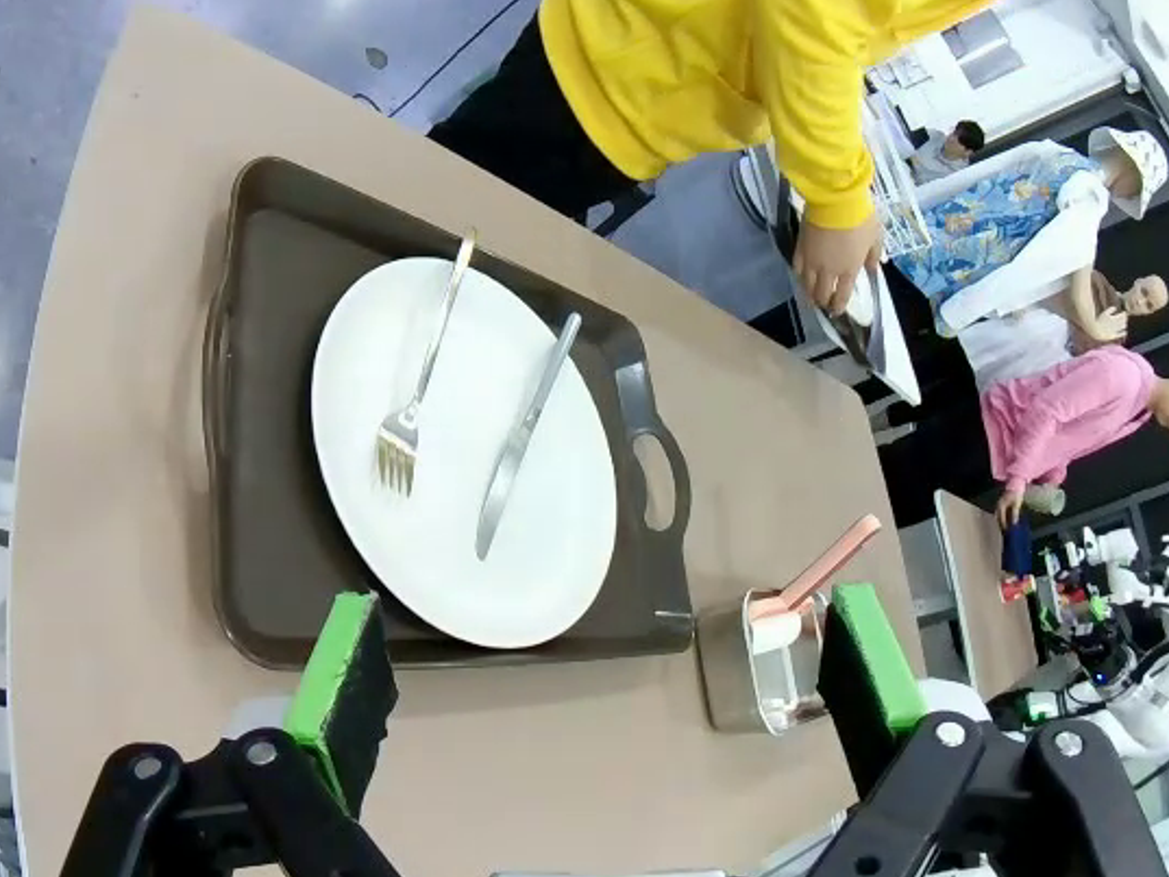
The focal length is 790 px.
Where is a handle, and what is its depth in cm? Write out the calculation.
Pixel: (806, 584)
Opposite edges: (785, 604), (875, 519)
Size in pixels = √((875 - 785)² + (604 - 519)²) = 124 px
True size ≈ 10.7 cm
Depth = focal length · true size / size in pixels = 790 · 10.7 / 124 = 68.2 cm
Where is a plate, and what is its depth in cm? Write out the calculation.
Pixel: (540, 575)
Opposite edges: (399, 262), (527, 644)
Size in pixels = √((527 - 399)² + (644 - 262)²) = 403 px
True size ≈ 25.0 cm
Depth = focal length · true size / size in pixels = 790 · 25.0 / 403 = 49.0 cm
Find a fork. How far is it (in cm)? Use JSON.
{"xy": [395, 445], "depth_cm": 44.9}
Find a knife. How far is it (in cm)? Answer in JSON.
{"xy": [506, 466], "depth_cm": 51.4}
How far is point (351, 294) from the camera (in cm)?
44.6
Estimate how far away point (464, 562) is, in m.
0.46
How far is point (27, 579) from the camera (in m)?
0.27
